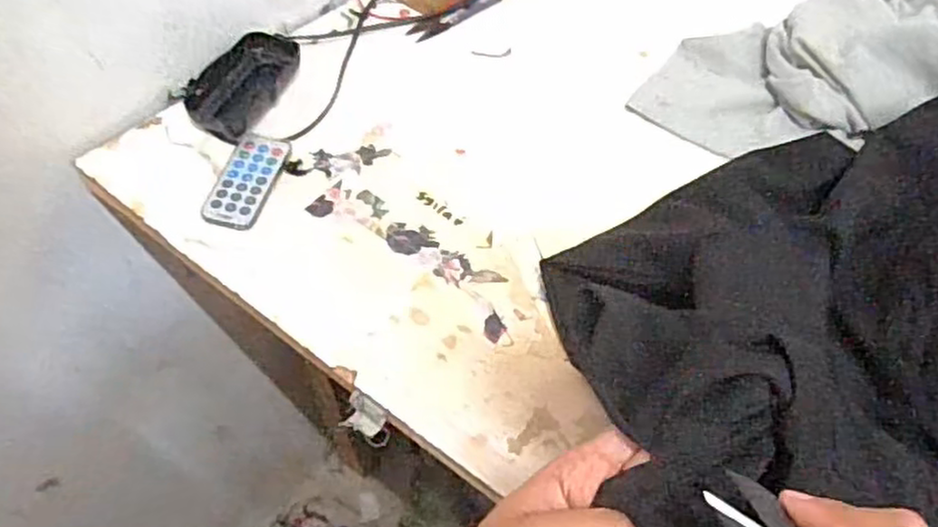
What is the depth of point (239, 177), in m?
0.528
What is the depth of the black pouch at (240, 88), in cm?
58.4
